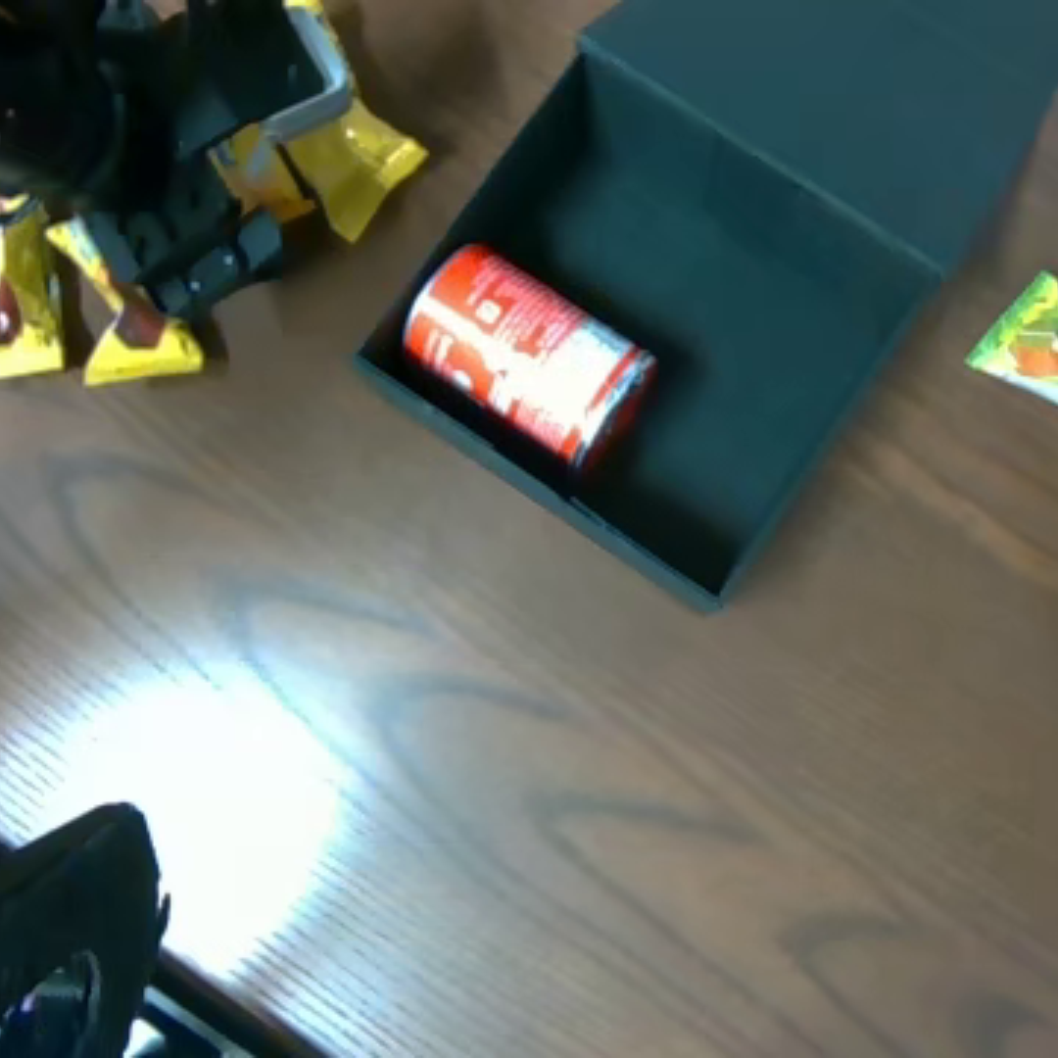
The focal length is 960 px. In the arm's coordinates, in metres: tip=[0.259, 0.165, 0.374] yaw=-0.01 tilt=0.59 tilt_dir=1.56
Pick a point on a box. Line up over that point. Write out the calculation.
Box: at (745, 186)
Going straight down, the gripper lands at: (606, 718)
Gap right in the picture ≈ 0.065 m
Gap up in the picture ≈ 0.250 m
Picture right, in the arm's axes = (cos(yaw), sin(yaw)) = (cos(-0.01), sin(-0.01)) = (1.000, -0.010)
Picture up, in the arm's axes = (-sin(yaw), cos(yaw)) = (0.010, 1.000)
Move = gap right × picture right + gap up × picture up = 0.065 × (1.000, -0.010) + 0.250 × (0.010, 1.000) = (0.068, 0.249) m
Target = tip + move = (0.259, 0.165) + (0.068, 0.249) = (0.327, 0.414) m
Distance to move = √(0.068² + 0.249²) = 0.258 m
Lined up already (within 0.02 m)? 0.258 ≥ 0.02, so no
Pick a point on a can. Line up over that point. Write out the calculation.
Can: at (509, 342)
Going straight down, the gripper lands at: (606, 718)
Gap right in the picture ≈ -0.044 m
Gap up in the picture ≈ 0.168 m
Picture right, in the arm's axes = (cos(yaw), sin(yaw)) = (cos(-0.01), sin(-0.01)) = (1.000, -0.010)
Picture up, in the arm's axes = (-sin(yaw), cos(yaw)) = (0.010, 1.000)
Move = gap right × picture right + gap up × picture up = -0.044 × (1.000, -0.010) + 0.168 × (0.010, 1.000) = (-0.042, 0.168) m
Target = tip + move = (0.259, 0.165) + (-0.042, 0.168) = (0.217, 0.333) m
Distance to move = √((-0.042)² + 0.168²) = 0.173 m
Lined up already (within 0.02 m)? 0.173 ≥ 0.02, so no
